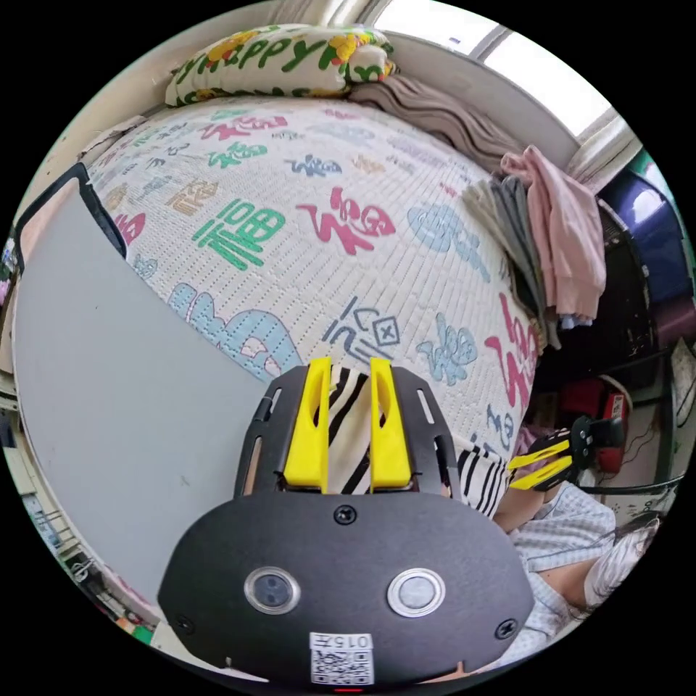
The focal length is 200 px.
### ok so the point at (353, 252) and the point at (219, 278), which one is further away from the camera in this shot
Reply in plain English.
The point at (353, 252) is further away.

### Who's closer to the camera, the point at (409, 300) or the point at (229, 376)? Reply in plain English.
The point at (229, 376).

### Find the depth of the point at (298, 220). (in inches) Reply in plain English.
Roughly 8.3 inches from the viewpoint.

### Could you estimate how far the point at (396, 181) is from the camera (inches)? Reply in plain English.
The camera is 11.3 inches from the point at (396, 181).

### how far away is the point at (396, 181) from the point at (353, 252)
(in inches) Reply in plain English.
~8.7 inches

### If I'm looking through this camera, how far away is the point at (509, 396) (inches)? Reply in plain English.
I'd say 10.0 inches.

